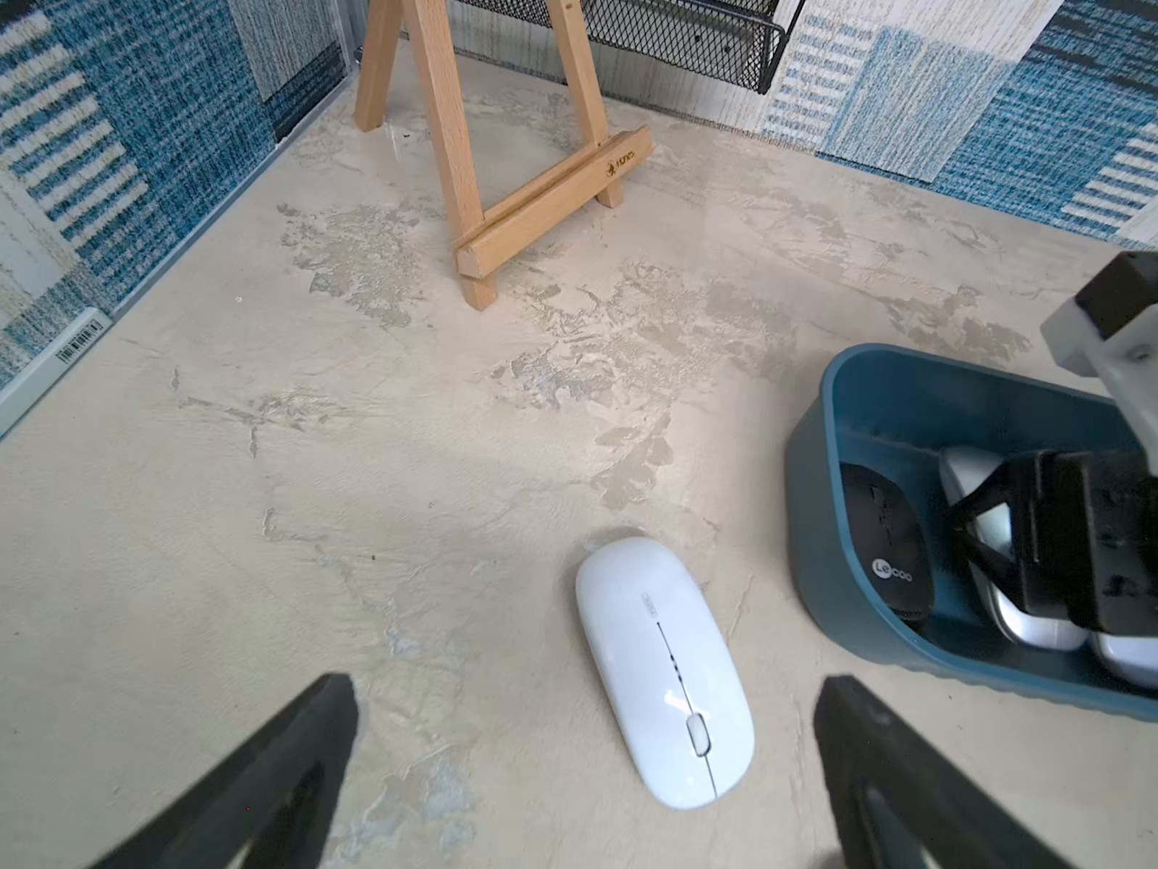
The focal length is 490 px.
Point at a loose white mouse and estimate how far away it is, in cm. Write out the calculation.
Position in the image: (664, 669)
Endpoints: (606, 693), (727, 647)
Size in pixels = √((727 − 606)² + (693 − 647)²) = 129 px
Actual size ≈ 5.7 cm
Depth = focal length × actual size ÷ size in pixels = 490 × 5.7 ÷ 129 = 21.7 cm
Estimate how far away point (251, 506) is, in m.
0.245
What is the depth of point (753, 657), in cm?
24.6
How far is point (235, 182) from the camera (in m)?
0.422
